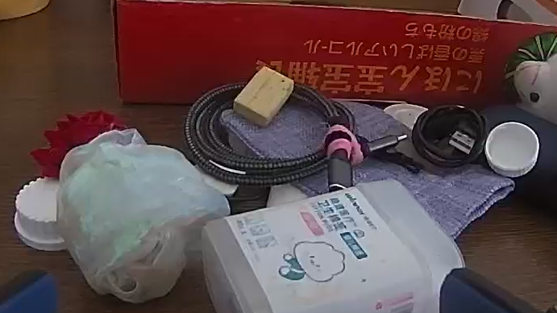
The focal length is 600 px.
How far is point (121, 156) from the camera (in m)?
0.228
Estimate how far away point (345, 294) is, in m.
0.192
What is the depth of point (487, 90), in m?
0.389
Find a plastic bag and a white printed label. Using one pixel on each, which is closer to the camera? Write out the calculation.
Plastic bag: at (134, 207), depth ≈ 21.6 cm
White printed label: at (344, 291), depth ≈ 19.2 cm
Compare the depths: 19.2 < 21.6
Closer: white printed label
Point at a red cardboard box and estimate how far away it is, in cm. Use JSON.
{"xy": [363, 22], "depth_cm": 36.1}
